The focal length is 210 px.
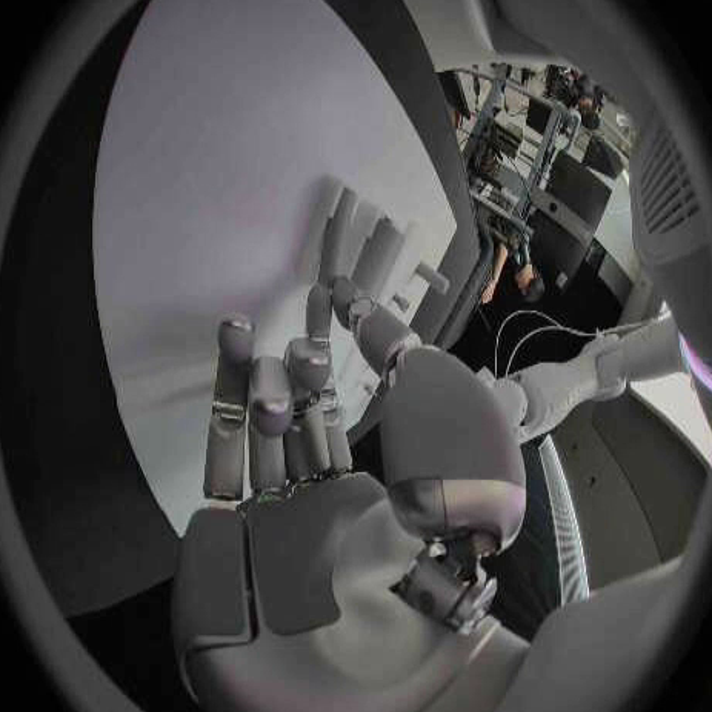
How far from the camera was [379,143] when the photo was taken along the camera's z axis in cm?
11.0

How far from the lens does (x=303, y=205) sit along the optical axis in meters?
0.103

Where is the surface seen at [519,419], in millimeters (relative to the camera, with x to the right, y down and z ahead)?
(315, 98, 320)

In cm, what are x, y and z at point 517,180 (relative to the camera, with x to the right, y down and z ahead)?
(200.9, -173.5, 174.0)

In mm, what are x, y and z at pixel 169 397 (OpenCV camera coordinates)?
(-114, 21, 95)

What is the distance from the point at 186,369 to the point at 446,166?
0.937 ft

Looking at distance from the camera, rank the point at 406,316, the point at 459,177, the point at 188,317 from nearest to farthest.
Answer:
the point at 188,317
the point at 459,177
the point at 406,316

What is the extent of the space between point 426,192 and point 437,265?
0.474 feet

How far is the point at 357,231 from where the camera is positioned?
13.2cm

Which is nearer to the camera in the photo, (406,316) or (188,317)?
(188,317)

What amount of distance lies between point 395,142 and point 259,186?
0.104 m

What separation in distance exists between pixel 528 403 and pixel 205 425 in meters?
0.512

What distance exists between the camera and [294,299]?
137mm

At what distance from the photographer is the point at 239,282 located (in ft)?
0.326

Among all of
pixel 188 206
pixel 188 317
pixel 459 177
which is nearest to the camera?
pixel 188 206

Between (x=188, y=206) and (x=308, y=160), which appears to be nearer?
(x=188, y=206)

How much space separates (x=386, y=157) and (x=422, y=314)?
308mm

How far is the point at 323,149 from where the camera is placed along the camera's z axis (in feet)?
0.295

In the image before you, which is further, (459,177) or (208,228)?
(459,177)

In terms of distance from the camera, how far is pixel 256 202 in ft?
0.270

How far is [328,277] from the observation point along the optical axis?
133mm

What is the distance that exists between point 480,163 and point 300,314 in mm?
1274

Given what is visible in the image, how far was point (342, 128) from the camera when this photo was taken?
8.8cm
